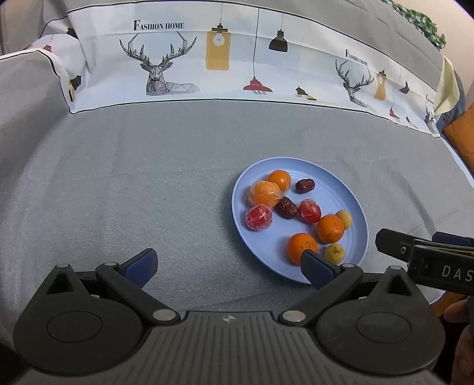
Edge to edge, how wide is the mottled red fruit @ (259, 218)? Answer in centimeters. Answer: 3.2cm
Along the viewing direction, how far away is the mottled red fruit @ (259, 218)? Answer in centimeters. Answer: 25.6cm
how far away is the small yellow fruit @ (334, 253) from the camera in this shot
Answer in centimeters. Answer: 24.5cm
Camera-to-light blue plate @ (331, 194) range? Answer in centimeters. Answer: 32.8cm
